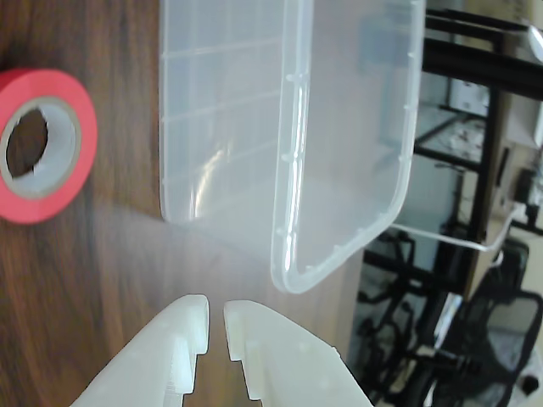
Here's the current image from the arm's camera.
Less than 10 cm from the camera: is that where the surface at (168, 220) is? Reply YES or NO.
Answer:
NO
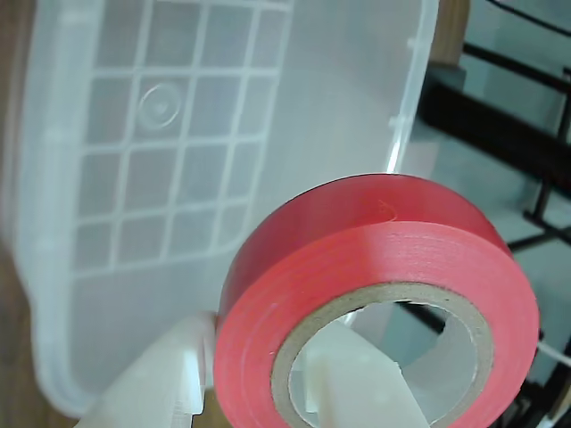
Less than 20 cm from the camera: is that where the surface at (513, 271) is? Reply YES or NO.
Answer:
YES
